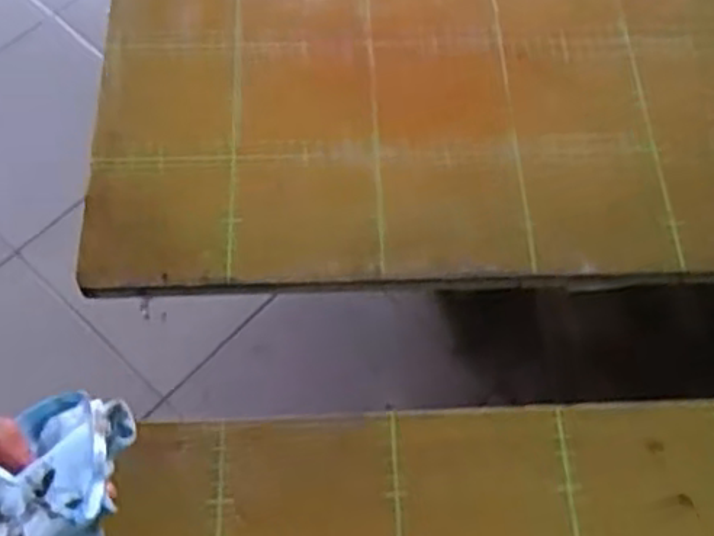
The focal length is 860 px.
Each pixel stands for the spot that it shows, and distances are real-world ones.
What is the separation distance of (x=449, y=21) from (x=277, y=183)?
187 millimetres

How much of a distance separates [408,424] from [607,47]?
1.074ft

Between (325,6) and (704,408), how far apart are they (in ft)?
1.289

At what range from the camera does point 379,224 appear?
587mm

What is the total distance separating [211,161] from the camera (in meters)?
0.583

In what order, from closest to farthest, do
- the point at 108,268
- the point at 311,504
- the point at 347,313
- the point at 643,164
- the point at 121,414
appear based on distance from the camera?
1. the point at 121,414
2. the point at 311,504
3. the point at 108,268
4. the point at 643,164
5. the point at 347,313

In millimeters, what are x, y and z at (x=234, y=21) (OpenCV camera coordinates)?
(-89, -180, 618)

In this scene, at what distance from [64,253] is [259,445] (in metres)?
1.101

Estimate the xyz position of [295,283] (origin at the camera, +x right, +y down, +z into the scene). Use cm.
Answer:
(-3.9, 1.0, 55.4)

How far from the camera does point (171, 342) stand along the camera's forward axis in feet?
5.068

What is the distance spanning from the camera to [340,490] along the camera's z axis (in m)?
0.490

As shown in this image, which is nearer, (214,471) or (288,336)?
(214,471)

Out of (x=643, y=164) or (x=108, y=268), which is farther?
(x=643, y=164)

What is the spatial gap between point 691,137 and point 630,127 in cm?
5.8

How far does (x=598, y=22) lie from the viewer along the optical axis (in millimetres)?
646

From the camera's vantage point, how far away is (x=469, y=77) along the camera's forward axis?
623mm

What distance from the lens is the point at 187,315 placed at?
5.011ft

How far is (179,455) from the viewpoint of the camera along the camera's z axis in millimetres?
498

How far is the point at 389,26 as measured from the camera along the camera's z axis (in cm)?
64.1

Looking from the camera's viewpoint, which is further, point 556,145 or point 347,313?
point 347,313

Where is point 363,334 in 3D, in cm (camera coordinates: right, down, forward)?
(1.2, 11.4, 149.8)

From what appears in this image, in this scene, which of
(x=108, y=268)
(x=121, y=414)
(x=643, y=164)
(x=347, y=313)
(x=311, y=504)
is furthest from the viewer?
(x=347, y=313)

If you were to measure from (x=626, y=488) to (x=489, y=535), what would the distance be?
0.086 m
